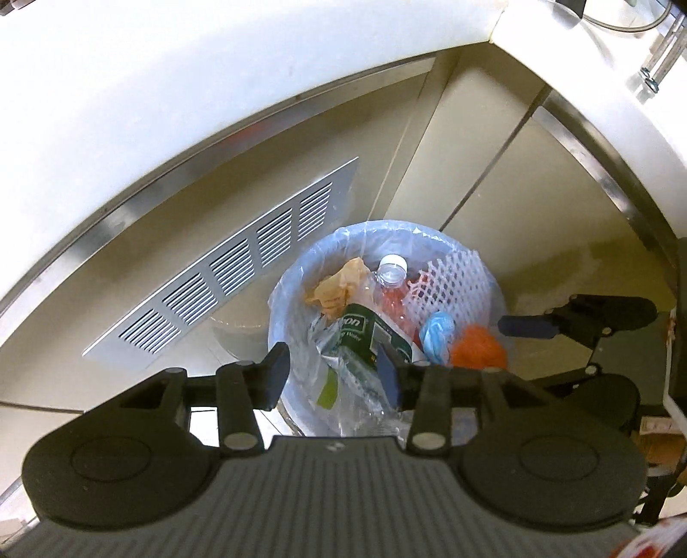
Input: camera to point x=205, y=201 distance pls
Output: 0.143 metres.
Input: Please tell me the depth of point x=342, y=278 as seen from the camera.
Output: 0.310 metres.
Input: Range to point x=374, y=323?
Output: 0.269 metres.
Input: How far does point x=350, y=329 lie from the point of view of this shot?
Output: 0.267 metres.
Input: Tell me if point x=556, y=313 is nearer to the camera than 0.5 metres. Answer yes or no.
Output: Yes.
